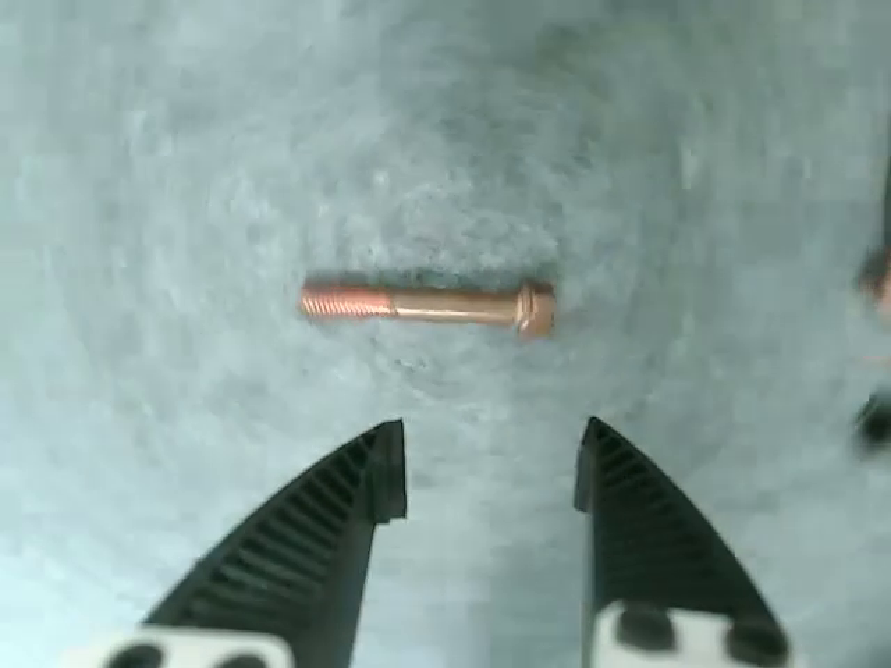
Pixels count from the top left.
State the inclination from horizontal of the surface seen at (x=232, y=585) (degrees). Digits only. 85
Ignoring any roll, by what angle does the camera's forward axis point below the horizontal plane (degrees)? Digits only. 66
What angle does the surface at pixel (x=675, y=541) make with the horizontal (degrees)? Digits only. 84
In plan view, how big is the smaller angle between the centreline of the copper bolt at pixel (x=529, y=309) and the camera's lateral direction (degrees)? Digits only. 7
